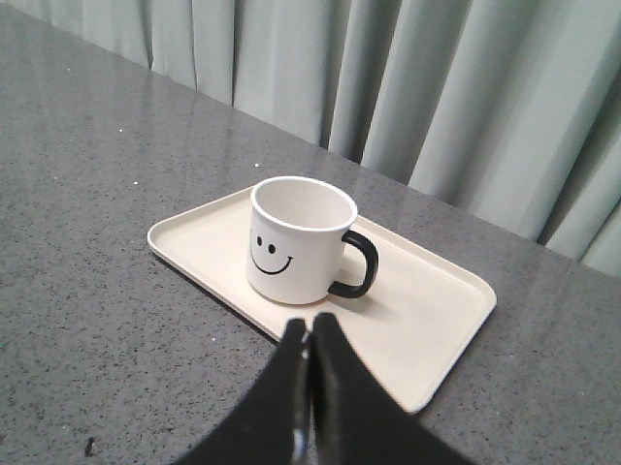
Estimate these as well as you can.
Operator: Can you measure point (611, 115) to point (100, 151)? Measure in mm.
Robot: 614 mm
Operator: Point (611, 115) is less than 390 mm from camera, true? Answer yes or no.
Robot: no
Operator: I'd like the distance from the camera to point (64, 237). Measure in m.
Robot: 0.461 m
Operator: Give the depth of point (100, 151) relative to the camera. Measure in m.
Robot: 0.619 m
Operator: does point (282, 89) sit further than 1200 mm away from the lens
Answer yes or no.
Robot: no
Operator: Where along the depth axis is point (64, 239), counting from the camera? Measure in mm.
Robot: 458 mm
